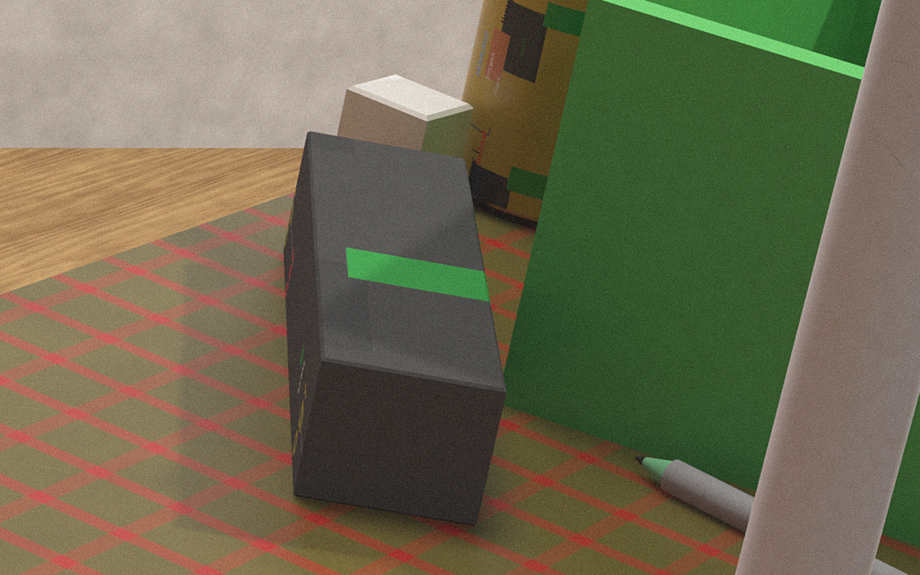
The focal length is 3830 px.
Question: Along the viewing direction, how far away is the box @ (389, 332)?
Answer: 0.989 m.

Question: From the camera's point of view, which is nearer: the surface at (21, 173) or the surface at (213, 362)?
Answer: The surface at (213, 362) is the nearer one.

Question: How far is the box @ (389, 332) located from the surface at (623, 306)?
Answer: They're about 0.084 m apart.

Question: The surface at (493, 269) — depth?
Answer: It's roughly 1.167 m from the lens.

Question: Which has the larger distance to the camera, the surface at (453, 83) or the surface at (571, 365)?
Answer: The surface at (453, 83) sits farther back.

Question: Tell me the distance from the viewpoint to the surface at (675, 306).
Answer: Maybe 1.039 m.

